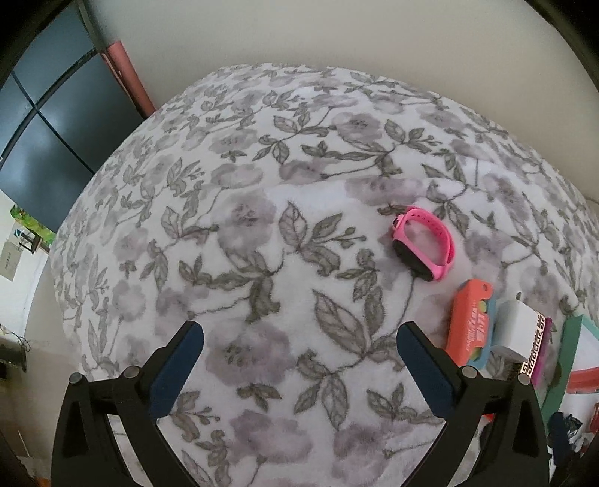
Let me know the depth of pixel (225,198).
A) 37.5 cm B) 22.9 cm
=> B
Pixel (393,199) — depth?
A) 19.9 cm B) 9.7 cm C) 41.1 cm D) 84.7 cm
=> A
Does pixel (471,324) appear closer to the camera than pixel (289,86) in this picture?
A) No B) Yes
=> B
